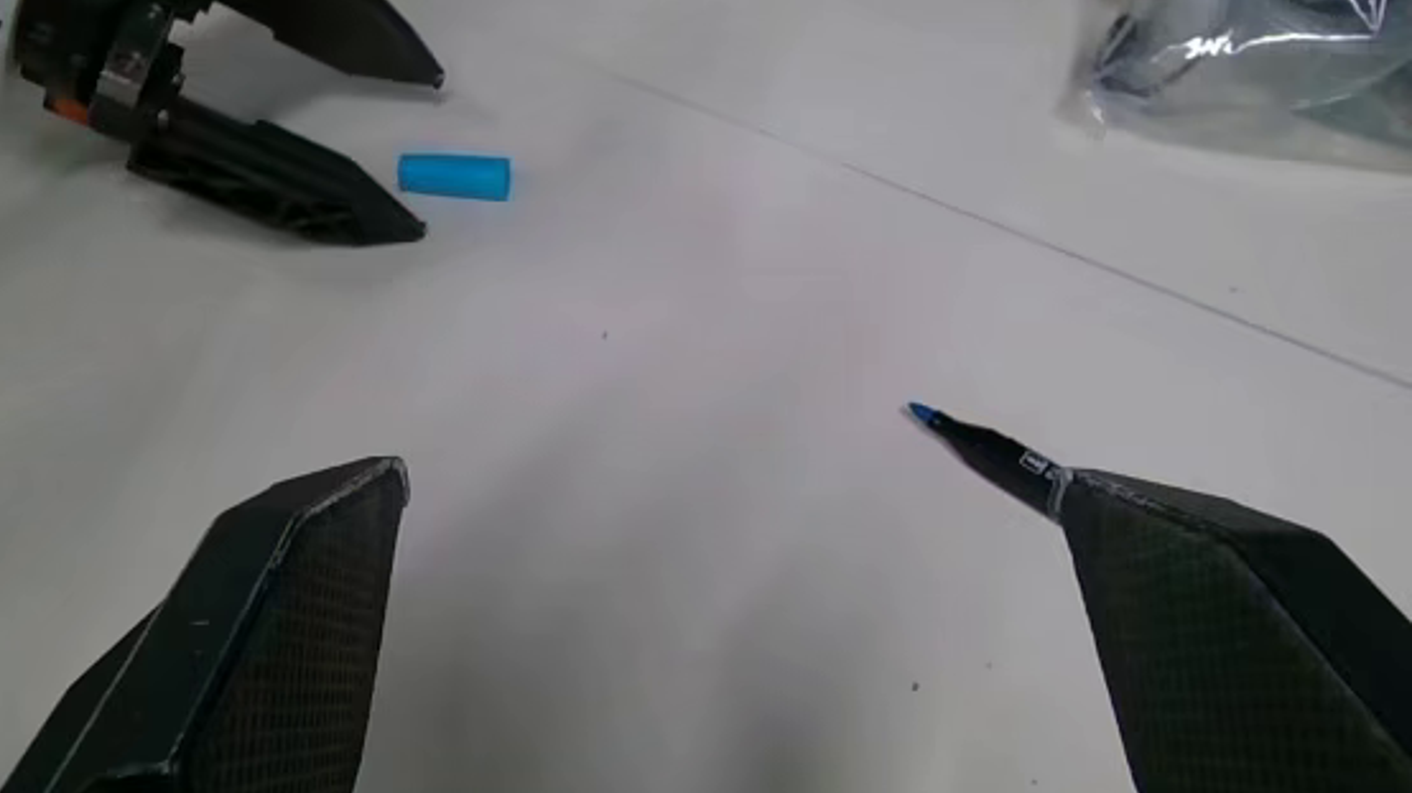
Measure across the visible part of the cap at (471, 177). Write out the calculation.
Real size ≈ 3.4 cm
Opposite edges: (398, 177), (511, 177)
Apparent size = 511 − 398 = 113 px
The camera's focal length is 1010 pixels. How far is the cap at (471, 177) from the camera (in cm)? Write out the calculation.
Depth = focal length × real size / apparent size = 1010 × 3.4 / 113 = 30.4 cm
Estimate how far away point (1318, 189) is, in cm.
36.0
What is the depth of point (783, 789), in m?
0.190
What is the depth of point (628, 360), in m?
0.273
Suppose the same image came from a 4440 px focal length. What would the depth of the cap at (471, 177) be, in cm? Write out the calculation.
Depth = focal length × real size / apparent size = 4440 × 3.4 / 113 = 133.6 cm
